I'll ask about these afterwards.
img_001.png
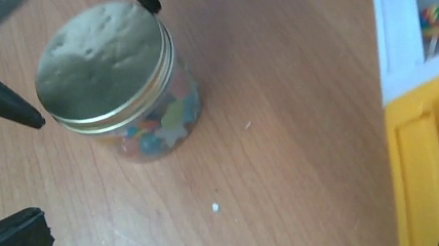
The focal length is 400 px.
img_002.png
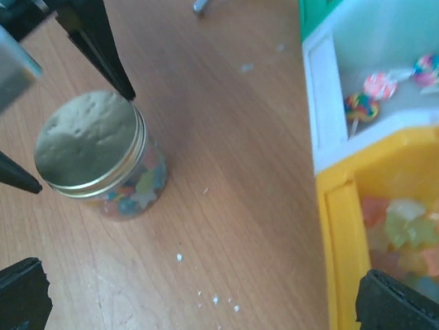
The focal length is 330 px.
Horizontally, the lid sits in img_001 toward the left.
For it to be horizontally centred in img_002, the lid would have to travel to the right.
